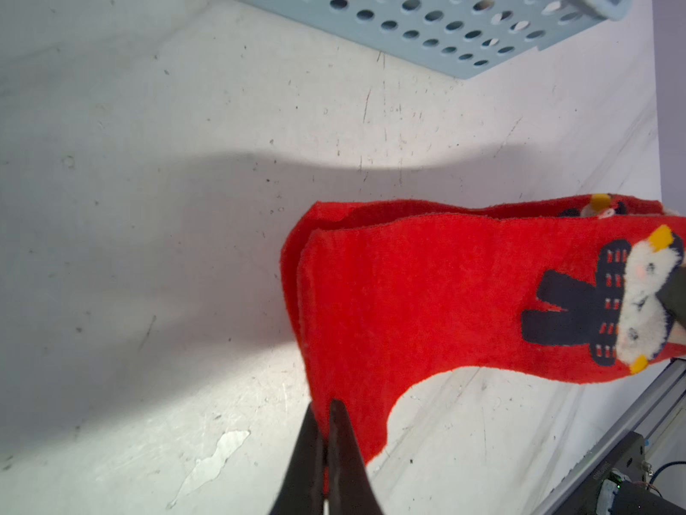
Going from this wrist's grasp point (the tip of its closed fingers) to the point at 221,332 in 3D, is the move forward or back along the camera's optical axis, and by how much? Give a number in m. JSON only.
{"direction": "forward", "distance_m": 0.034}

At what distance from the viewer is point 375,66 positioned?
0.17 metres

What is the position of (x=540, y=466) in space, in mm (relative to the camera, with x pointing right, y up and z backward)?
(176, -175, -269)

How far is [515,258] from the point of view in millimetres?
155

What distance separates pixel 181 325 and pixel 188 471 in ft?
0.20

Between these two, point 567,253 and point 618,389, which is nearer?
point 567,253

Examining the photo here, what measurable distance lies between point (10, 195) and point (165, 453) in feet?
0.36

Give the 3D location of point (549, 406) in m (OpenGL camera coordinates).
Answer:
(0.188, -0.127, -0.275)

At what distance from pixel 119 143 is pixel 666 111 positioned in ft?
2.12

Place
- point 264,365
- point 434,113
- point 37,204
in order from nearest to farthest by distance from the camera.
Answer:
point 37,204, point 264,365, point 434,113

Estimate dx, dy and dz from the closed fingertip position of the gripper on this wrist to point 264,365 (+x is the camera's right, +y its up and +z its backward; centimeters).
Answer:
(-3.4, 0.0, -4.4)

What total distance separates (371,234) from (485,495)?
0.783 ft

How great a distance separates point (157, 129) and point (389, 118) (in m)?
0.12

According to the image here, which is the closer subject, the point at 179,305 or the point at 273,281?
the point at 179,305

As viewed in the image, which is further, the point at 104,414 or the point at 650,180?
the point at 650,180

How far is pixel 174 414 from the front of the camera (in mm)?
121

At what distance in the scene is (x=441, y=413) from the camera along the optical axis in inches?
8.04

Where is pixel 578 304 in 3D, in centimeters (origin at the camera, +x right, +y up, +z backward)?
(12.9, -2.4, -16.5)

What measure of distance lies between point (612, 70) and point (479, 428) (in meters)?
0.39

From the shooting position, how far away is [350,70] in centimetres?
16.2

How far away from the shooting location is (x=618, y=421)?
0.35m

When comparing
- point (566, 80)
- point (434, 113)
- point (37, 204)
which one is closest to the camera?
point (37, 204)

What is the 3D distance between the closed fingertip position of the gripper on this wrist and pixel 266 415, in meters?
0.06

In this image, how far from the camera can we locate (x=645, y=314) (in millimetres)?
165

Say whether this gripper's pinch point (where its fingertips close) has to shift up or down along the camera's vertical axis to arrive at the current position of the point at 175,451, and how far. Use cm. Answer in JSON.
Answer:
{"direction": "down", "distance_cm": 2.8}

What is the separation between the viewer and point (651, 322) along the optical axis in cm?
16.6

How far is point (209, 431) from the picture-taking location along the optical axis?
128 millimetres
